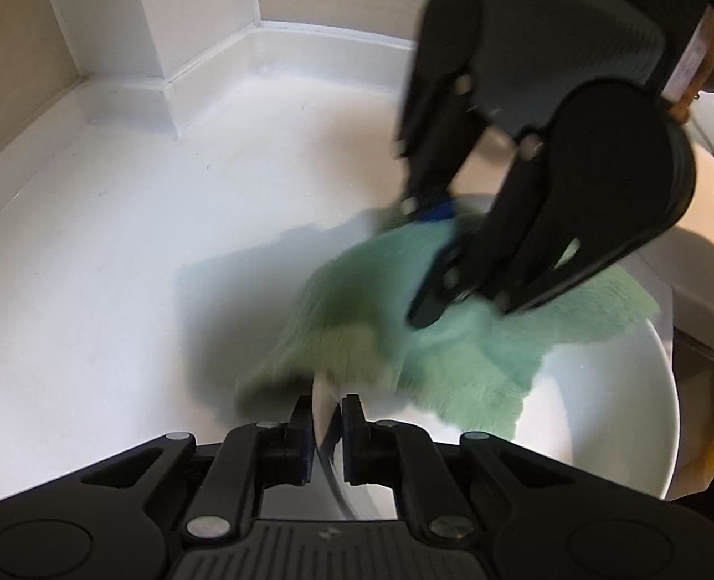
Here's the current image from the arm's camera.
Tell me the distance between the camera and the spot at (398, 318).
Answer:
19.0 centimetres
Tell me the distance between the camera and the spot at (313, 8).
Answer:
33.9 centimetres
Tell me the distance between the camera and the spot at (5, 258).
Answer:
34.0 centimetres
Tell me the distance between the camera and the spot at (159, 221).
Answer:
36.3 centimetres
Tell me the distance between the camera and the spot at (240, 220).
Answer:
36.2 centimetres
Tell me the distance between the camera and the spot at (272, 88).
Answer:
44.0 centimetres
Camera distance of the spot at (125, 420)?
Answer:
25.7 centimetres
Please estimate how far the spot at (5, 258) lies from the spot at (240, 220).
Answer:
29.0 centimetres
